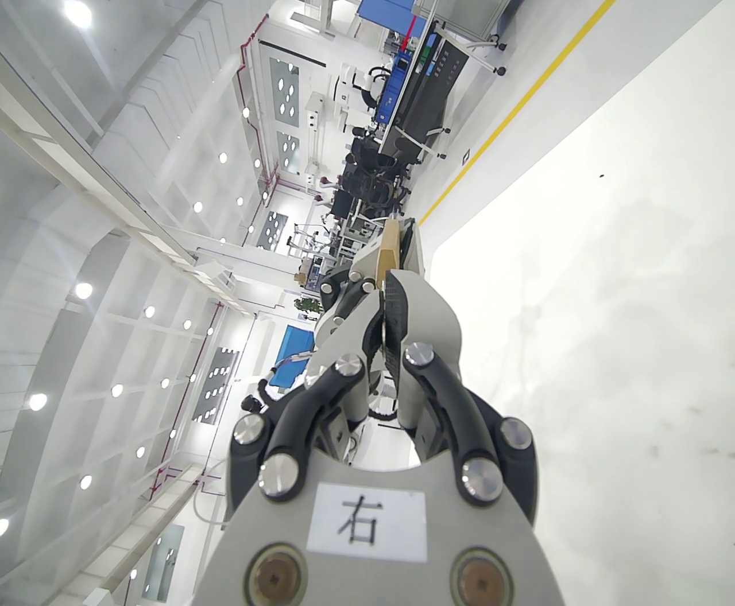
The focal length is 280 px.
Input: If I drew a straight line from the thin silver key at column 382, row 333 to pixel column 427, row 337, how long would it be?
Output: 0.03 meters
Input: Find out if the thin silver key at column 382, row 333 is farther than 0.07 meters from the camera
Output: yes
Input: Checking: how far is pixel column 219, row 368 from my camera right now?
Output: 6.95 meters
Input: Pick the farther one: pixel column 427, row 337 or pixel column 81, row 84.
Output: pixel column 81, row 84
